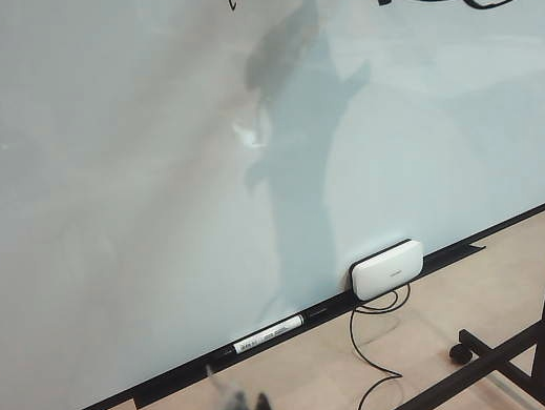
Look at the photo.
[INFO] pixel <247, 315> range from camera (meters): 0.659
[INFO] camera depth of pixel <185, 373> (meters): 0.629
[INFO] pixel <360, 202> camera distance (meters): 0.680
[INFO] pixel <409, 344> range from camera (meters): 1.508
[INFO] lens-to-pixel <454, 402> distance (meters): 1.298
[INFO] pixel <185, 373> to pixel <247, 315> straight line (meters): 0.109
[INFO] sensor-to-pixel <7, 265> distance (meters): 0.496
